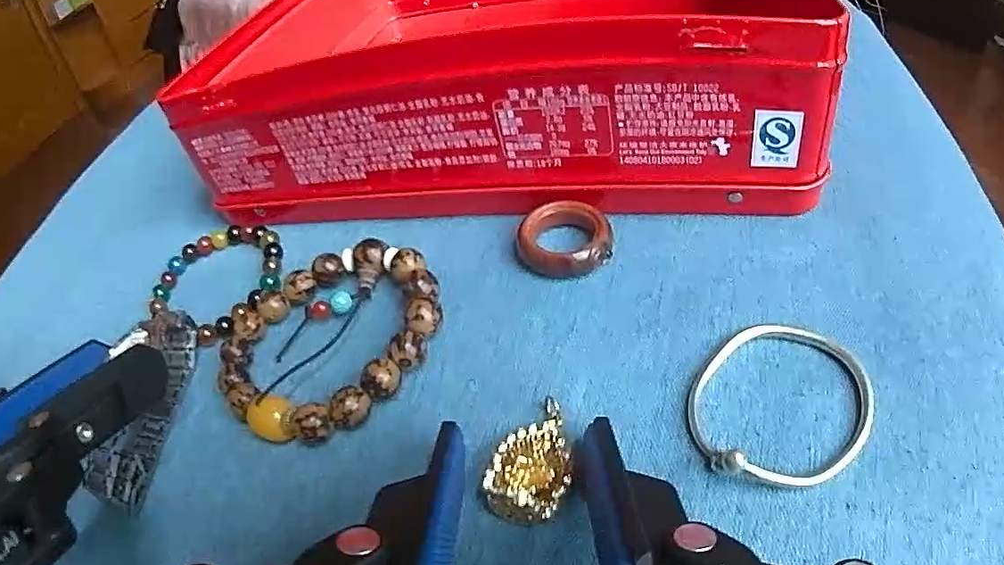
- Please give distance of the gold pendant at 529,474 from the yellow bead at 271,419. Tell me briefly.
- Somewhere around 73 mm.
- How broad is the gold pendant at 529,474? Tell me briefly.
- Looks like 19 mm.
